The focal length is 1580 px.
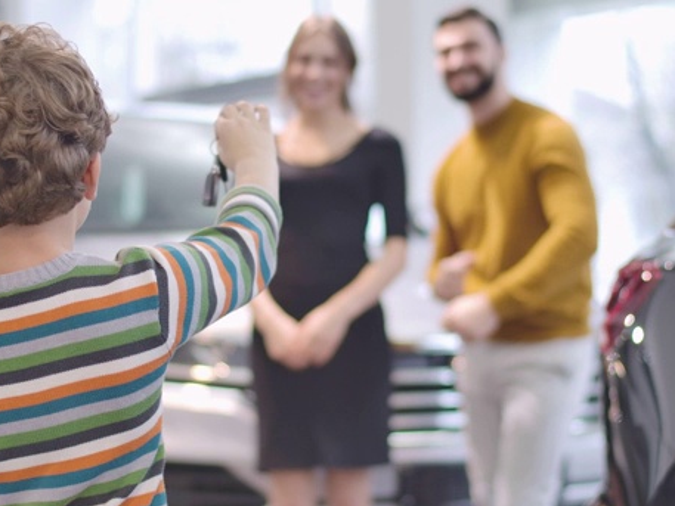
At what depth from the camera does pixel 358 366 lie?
12.2ft

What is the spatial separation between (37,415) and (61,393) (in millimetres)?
34

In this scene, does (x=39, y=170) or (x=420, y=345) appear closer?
(x=39, y=170)

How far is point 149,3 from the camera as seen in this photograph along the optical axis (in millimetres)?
15083

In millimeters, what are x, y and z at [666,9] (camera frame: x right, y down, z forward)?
(1846, -1366, 8884)

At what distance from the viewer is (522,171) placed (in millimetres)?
3758

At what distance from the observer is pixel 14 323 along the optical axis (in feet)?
5.60

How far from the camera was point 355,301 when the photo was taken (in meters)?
3.63

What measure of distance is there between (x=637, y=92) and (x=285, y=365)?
591 cm

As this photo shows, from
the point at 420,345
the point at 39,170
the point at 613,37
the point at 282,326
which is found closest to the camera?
the point at 39,170

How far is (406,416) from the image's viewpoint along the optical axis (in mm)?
4480

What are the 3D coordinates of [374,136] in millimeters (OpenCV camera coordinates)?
(88, -278, 3760)

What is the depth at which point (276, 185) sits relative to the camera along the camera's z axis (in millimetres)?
1945

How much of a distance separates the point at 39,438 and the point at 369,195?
83.4 inches

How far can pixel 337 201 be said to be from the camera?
12.1 feet

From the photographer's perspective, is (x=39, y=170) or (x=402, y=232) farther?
(x=402, y=232)

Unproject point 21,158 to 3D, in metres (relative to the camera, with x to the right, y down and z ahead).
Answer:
(-0.33, -0.10, 1.66)

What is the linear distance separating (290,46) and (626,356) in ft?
4.93

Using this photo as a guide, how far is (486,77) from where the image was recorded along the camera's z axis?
12.8 feet

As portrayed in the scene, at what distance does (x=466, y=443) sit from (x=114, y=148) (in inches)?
72.5

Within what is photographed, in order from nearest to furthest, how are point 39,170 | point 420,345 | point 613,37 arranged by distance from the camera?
point 39,170
point 420,345
point 613,37

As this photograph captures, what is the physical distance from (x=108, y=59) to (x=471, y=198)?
38.9 feet

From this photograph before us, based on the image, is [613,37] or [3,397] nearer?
[3,397]
